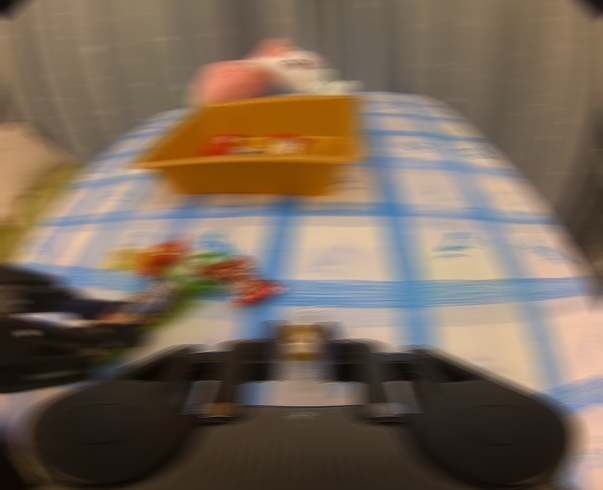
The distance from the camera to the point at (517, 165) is 0.814 m.
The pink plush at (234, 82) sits 0.491 m from the camera.
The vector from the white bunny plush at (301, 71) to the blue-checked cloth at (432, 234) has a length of 0.406 m.
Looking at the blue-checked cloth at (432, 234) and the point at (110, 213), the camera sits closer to the blue-checked cloth at (432, 234).
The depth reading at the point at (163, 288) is 0.210 m.
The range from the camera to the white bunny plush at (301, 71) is 0.452 m.
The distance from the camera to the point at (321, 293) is 0.224 m.
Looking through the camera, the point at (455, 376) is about 0.069 m away.
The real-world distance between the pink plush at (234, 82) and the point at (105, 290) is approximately 0.478 m.
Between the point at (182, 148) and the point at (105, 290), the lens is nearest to the point at (105, 290).
